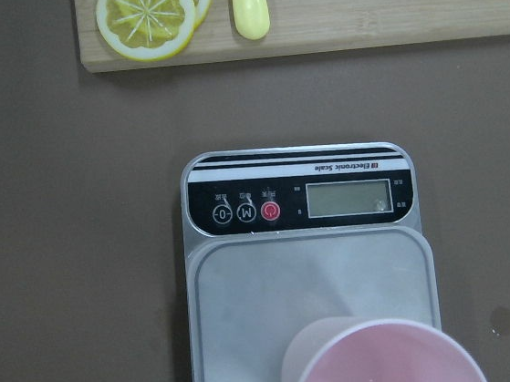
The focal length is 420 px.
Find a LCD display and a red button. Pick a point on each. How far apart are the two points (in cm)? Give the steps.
LCD display: pixel (352, 198), depth: about 26.2 cm
Red button: pixel (269, 210), depth: about 25.5 cm
Difference in the image plane: about 5.2 cm
Depth difference = 26.2 - 25.5 = 0.7 cm
Distance = sqrt(difference in the image plane^2 + depth difference^2) = sqrt(5.2^2 + 0.7^2) = 5.2 cm
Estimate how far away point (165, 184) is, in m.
0.271
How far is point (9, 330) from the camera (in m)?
0.251
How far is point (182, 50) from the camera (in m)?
0.263
